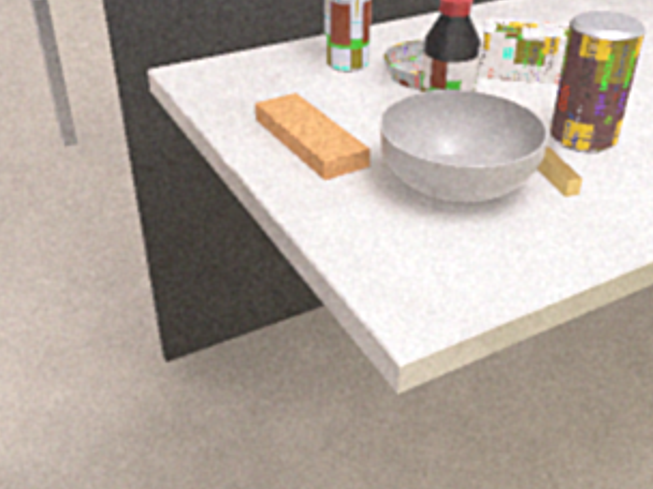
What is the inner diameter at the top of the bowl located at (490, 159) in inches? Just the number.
5.6

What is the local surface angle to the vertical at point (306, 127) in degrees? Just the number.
89

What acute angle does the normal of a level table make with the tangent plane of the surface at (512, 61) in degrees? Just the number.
0

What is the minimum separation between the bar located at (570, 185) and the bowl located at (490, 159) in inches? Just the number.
0.5

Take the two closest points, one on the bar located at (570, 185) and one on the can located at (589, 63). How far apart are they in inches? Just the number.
1.3

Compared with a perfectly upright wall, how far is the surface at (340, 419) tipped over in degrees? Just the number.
90

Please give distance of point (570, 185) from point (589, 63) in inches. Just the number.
4.6

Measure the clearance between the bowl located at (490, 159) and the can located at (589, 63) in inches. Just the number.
2.0

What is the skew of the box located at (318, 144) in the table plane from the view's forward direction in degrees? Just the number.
31

